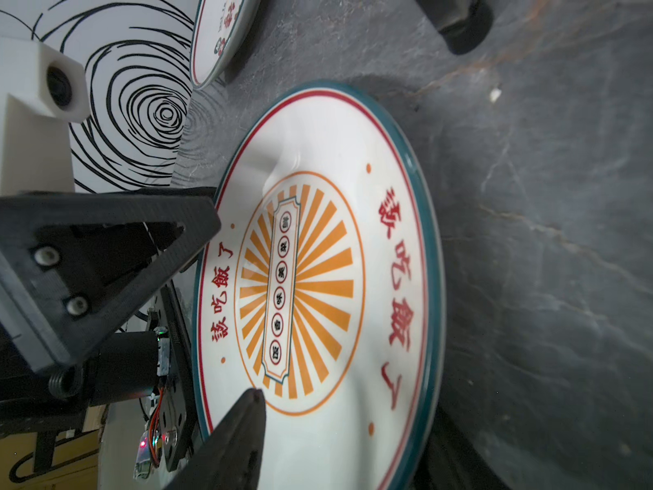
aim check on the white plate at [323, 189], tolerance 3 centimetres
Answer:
no
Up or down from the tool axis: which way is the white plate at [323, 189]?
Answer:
up
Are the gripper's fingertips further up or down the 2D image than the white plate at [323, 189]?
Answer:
down
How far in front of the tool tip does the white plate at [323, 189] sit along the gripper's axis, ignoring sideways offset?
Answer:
about 0.069 metres
